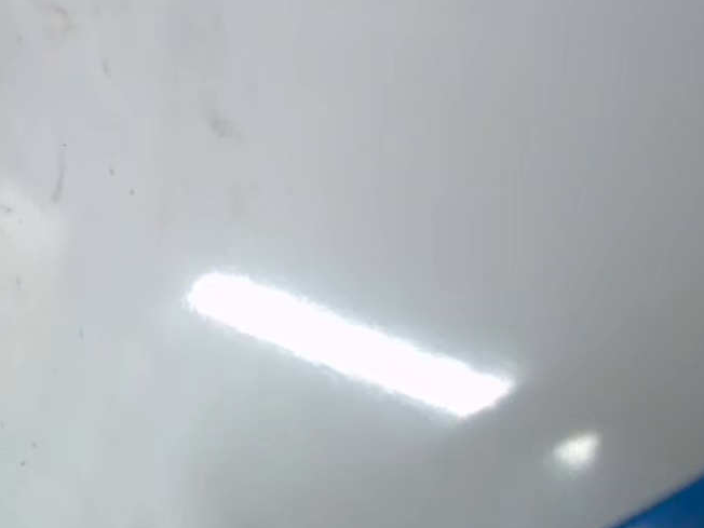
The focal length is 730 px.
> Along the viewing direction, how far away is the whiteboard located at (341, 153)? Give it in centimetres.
8.2
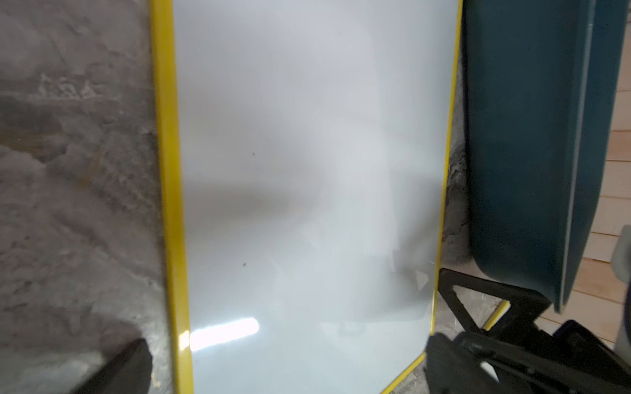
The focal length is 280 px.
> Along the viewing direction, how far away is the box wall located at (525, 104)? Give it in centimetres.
20.2
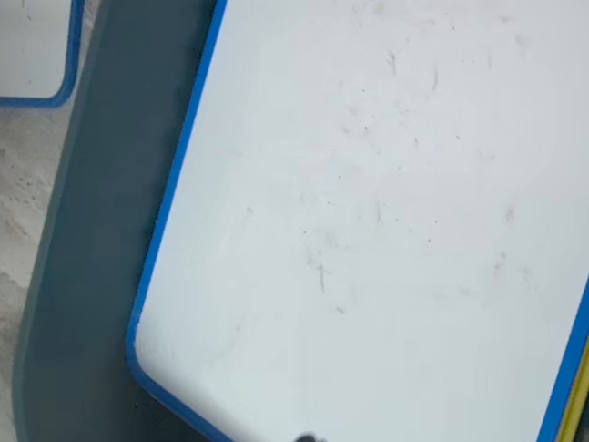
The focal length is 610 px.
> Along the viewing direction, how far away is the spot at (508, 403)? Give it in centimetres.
22.3
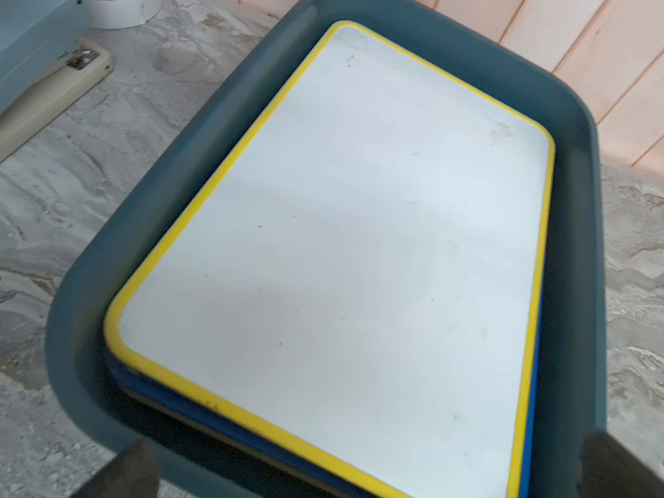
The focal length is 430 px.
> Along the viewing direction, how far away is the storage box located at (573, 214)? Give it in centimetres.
28.7
